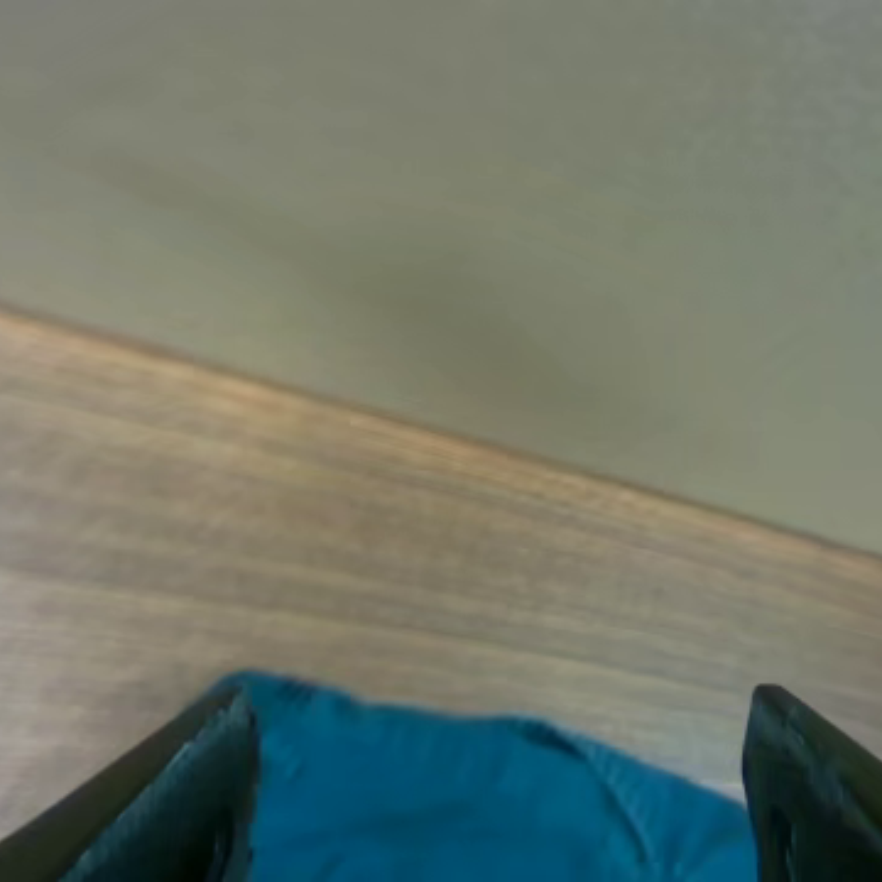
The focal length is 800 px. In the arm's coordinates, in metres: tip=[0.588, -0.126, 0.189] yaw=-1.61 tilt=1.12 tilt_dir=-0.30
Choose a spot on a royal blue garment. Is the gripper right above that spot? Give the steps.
Royal blue garment: pixel (405, 795)
Where the gripper would land: (189, 876)
Error right in the picture ~ 0.061 m
Error up in the picture ~ 0.026 m
Picture right, in the arm's axes = (cos(yaw), sin(yaw)) = (cos(-1.61), sin(-1.61)) = (-0.039, -0.999)
Picture up, in the arm's axes = (-sin(yaw), cos(yaw)) = (0.999, -0.039)
Move = error right * picture right + error up * picture up = 0.061 * (-0.039, -0.999) + 0.026 * (0.999, -0.039) = (0.024, -0.062) m
Goal = tip + move = (0.588, -0.126) + (0.024, -0.062) = (0.612, -0.188) m
Distance to move = sqrt(0.024**2 + (-0.062)**2) = 0.066 m
Lined up (within 0.02 m)? 0.066 >= 0.02, so no
